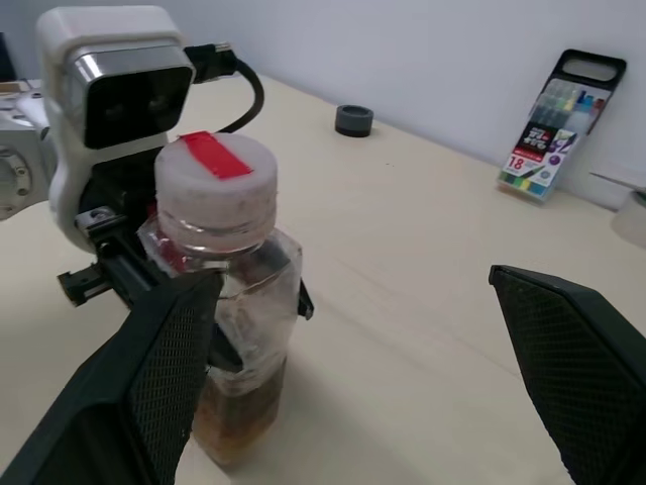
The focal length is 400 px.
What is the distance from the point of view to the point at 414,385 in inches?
10.98

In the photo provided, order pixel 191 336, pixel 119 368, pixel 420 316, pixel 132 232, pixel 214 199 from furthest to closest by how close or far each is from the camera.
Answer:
pixel 420 316
pixel 132 232
pixel 214 199
pixel 191 336
pixel 119 368

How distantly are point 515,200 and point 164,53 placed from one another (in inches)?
20.28

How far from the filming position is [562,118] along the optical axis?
0.525 m

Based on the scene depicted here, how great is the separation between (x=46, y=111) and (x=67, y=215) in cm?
4.7

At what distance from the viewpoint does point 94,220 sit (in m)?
0.169

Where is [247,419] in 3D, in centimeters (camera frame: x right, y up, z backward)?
(-3.6, -9.1, -20.2)

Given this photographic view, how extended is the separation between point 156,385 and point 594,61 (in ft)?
2.153

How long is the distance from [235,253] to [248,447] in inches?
5.55

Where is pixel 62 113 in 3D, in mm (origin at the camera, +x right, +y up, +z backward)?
(-104, 52, -159)

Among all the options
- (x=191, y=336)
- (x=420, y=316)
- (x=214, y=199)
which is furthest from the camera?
(x=420, y=316)

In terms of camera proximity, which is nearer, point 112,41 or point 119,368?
point 119,368

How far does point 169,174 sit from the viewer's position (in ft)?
0.417

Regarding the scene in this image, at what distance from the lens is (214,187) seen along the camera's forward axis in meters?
0.124

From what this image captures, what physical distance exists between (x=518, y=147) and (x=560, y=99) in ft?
0.266

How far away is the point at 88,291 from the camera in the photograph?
17.7cm

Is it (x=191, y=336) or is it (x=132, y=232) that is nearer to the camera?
(x=191, y=336)

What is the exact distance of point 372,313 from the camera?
0.334 meters

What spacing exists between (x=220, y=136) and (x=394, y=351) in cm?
21.9

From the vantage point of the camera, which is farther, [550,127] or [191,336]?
[550,127]

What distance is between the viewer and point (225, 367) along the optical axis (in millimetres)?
149

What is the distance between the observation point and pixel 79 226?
17.3 cm

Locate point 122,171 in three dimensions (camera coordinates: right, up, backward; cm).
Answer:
(-8.9, 3.3, -18.0)
